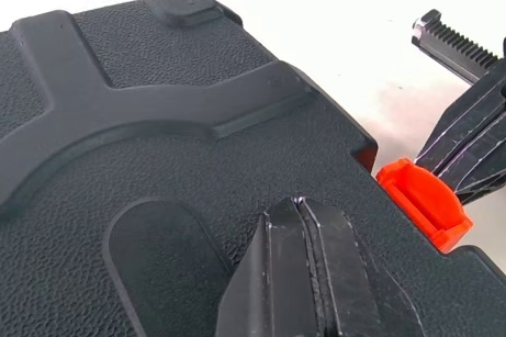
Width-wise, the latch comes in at 1.4 cm.
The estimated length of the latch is 2.8 cm.
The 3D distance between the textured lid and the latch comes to 9.0 cm.
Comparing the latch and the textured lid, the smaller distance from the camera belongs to the textured lid.
